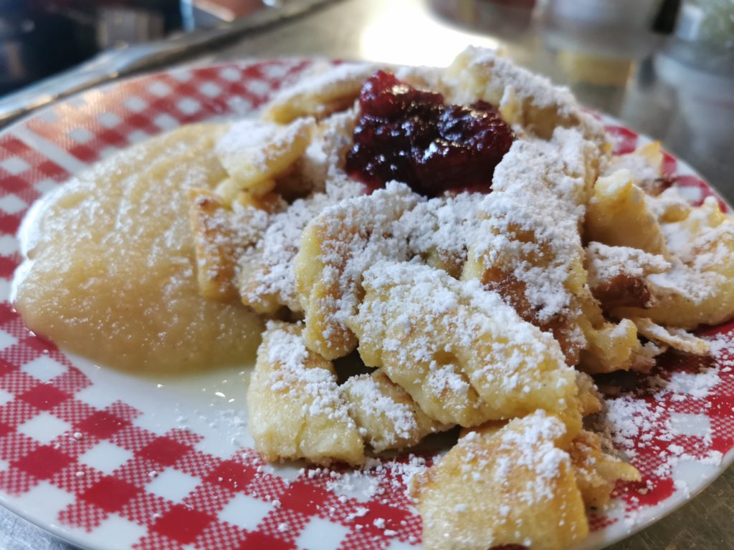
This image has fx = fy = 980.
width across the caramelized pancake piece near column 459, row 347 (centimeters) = 4
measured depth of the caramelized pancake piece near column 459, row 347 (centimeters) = 28
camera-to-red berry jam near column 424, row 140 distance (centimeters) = 35
